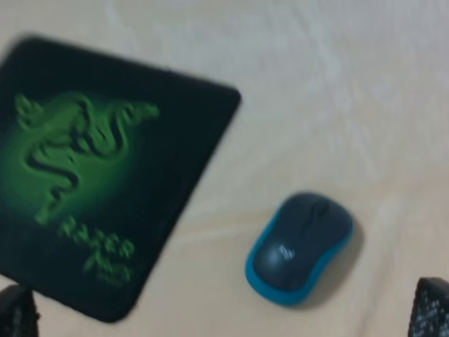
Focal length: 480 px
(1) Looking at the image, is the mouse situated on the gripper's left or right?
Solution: Right
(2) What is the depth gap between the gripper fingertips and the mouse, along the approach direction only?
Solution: 9 inches
